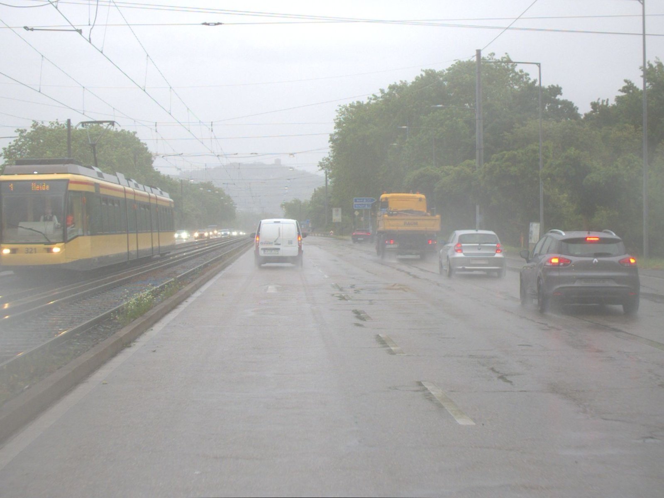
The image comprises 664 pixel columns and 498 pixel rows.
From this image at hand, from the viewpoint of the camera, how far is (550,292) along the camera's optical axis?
23997 millimetres

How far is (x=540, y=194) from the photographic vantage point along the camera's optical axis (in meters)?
67.1

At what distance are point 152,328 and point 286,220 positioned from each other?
30.7 m

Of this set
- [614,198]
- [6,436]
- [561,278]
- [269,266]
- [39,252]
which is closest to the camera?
[6,436]

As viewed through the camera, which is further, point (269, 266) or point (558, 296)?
point (269, 266)

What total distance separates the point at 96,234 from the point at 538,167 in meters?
29.9

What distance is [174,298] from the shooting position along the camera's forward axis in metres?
26.7

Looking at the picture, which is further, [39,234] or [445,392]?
[39,234]

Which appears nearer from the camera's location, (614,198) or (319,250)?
(319,250)

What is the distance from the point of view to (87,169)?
4110 centimetres

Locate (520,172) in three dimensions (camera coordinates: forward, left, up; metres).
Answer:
(66.09, -8.72, 3.54)

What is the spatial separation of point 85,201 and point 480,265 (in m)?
11.6

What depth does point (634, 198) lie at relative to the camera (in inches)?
2130

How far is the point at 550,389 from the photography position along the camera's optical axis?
13398 millimetres

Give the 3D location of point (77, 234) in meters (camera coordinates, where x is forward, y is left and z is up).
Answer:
(40.26, 7.22, 0.41)

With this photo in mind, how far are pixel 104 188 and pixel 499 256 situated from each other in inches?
464

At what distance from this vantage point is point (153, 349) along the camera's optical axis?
17.3 metres

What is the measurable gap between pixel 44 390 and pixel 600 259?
13360 mm

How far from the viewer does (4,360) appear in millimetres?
16751

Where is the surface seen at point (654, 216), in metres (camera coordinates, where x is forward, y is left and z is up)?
(54.00, -12.17, 1.21)

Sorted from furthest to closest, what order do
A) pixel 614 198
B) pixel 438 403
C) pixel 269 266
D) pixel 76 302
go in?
pixel 614 198
pixel 269 266
pixel 76 302
pixel 438 403

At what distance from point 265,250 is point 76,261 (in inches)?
438

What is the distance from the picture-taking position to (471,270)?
4129cm
